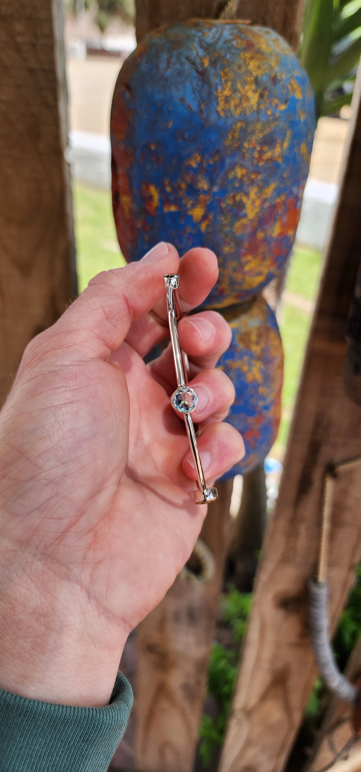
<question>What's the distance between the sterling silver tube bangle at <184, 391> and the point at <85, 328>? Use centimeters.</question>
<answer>Straight line: 3.3 cm.</answer>
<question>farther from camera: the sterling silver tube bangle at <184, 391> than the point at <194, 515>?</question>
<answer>no</answer>
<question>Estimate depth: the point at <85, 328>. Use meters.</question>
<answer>It's about 0.183 m away.</answer>
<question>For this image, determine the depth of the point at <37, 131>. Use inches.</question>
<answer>8.6 in from the camera.</answer>
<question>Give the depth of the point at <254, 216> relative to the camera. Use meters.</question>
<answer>Looks like 0.184 m.</answer>
